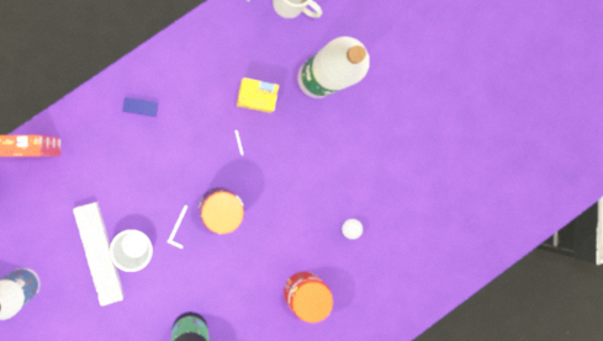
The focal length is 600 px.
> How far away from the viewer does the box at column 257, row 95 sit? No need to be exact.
4 feet
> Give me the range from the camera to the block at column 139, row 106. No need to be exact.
4 feet
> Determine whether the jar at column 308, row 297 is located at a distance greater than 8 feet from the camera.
no
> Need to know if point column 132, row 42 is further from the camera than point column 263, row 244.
yes
